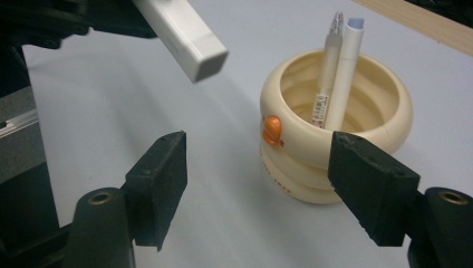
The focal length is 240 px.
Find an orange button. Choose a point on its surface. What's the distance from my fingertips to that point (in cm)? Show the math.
Where the fingertips would meet: at (255, 152), depth: about 11.2 cm
Orange button: at (271, 126), depth: about 15.8 cm
Ahead = object depth - fingertip depth = 15.8 - 11.2 = 4.6 cm
Right of the fingertips: about 1.5 cm
Down from the fingertips: about -1.3 cm
Total distance = sqrt(ahead^2 + right^2 + down^2) = sqrt(4.6^2 + 1.5^2 + (-1.3)^2) = 5.0 cm
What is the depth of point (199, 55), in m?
0.11
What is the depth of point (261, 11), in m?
0.40
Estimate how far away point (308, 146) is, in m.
0.15
